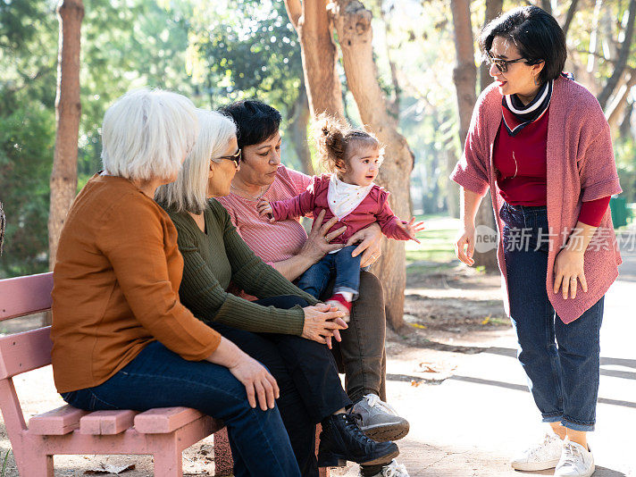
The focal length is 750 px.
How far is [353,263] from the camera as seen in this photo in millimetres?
3708

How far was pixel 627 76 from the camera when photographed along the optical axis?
20.5 m

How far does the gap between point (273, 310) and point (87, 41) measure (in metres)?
24.2

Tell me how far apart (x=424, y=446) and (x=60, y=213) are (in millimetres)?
5449

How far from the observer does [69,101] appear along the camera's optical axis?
26.9 feet

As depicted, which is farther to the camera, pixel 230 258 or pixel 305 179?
pixel 305 179

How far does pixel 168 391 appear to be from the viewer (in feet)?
8.27

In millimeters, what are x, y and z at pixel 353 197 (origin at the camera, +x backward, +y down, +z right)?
(-4028, -219, 190)

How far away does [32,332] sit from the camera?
2722mm

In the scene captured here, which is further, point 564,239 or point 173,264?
point 564,239

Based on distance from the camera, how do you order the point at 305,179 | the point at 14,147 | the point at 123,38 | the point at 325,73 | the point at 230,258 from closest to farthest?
the point at 230,258
the point at 305,179
the point at 325,73
the point at 14,147
the point at 123,38

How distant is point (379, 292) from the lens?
3.65 m

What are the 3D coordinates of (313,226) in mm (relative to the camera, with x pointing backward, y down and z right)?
(-4023, -65, -22)

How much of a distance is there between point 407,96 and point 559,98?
7145 centimetres

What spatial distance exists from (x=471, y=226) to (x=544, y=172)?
1.90 feet

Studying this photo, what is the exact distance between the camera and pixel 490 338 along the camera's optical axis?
24.1 ft

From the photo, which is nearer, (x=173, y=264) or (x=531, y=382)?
(x=173, y=264)

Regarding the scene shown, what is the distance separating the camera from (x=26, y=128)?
11720mm

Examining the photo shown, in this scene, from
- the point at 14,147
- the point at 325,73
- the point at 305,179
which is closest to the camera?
the point at 305,179

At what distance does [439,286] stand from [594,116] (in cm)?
833

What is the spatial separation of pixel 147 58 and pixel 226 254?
37002 mm

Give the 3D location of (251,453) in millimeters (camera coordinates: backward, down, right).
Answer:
(-2591, 745, -231)

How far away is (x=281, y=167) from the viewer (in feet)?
13.9
